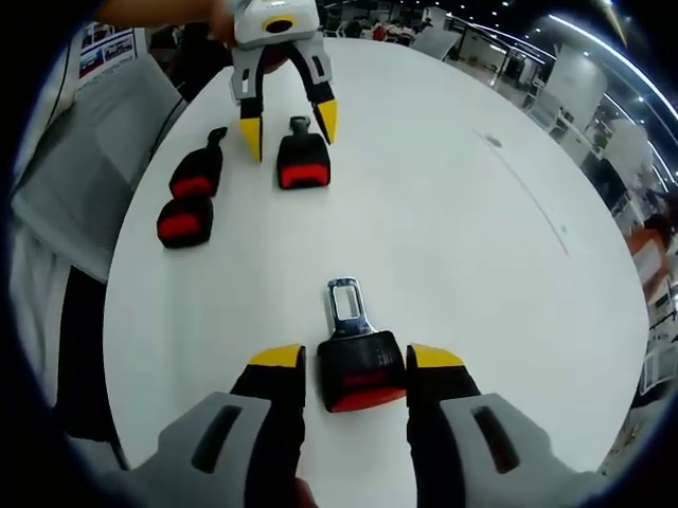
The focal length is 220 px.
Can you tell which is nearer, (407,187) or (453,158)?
(407,187)

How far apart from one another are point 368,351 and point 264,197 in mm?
166

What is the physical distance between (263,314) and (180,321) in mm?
70

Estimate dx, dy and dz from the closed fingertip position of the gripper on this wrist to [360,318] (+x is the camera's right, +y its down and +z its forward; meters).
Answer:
(0.006, -0.019, 0.021)

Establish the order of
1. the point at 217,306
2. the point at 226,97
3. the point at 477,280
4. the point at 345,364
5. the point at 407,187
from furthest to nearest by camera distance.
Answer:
the point at 226,97, the point at 407,187, the point at 477,280, the point at 217,306, the point at 345,364

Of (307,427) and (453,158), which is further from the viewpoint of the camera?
(453,158)

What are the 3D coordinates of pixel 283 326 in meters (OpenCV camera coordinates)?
(-0.043, 0.049, 0.143)

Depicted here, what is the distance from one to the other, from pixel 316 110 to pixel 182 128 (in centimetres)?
27.9

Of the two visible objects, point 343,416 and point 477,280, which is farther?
point 477,280

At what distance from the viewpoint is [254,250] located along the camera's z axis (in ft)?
0.562

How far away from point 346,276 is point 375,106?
322mm

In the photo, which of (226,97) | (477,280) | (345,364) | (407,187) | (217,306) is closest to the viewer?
(345,364)

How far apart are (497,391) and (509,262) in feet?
0.442

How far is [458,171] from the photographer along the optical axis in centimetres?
26.7

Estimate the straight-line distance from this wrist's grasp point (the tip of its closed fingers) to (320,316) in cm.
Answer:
3.8

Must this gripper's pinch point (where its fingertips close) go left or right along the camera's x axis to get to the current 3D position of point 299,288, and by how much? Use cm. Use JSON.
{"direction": "left", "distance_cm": 3.8}

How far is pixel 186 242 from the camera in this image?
160mm

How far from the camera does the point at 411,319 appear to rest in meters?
0.156

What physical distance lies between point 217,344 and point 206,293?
0.135 ft

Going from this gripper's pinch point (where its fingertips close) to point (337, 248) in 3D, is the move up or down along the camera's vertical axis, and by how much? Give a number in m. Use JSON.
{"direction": "up", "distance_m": 0.066}

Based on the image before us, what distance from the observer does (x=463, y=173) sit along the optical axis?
10.59 inches

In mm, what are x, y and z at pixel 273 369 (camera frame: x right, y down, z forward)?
(-30, 49, 82)

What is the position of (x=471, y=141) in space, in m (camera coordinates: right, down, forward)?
(0.228, -0.204, 0.325)

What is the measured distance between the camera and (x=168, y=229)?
147mm

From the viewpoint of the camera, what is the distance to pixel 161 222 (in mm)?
144

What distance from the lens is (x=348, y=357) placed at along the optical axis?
111mm

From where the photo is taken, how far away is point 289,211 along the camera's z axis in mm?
196
